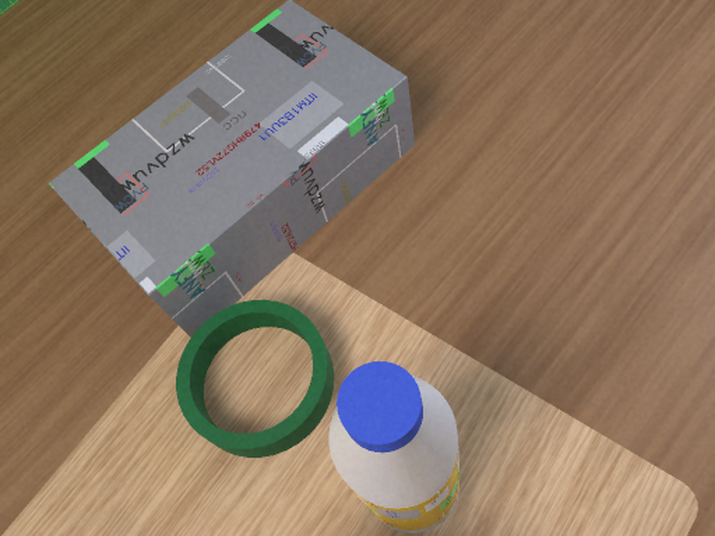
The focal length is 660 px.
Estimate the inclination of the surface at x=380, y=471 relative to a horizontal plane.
67°
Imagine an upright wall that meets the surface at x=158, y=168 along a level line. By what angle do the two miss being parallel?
90°
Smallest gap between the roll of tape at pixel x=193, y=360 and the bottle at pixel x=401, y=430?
3.8 centimeters
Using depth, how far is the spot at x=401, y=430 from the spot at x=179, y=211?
22.9 centimeters
